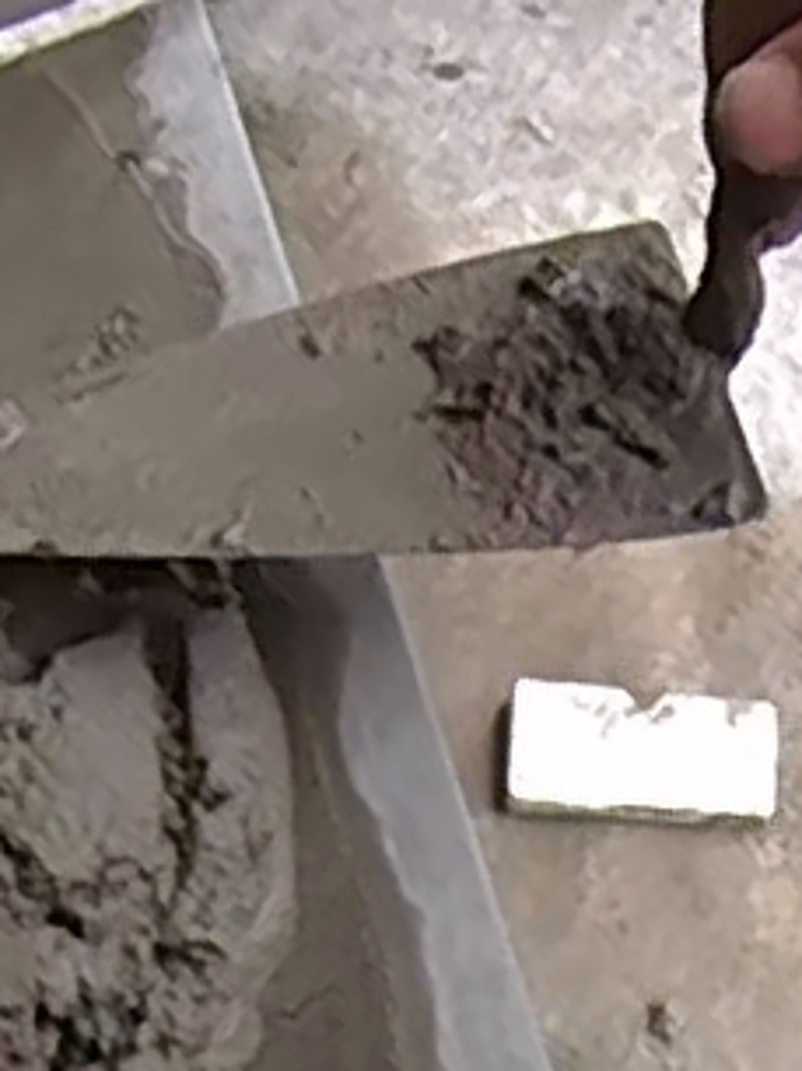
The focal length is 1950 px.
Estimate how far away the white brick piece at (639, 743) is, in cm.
148.9
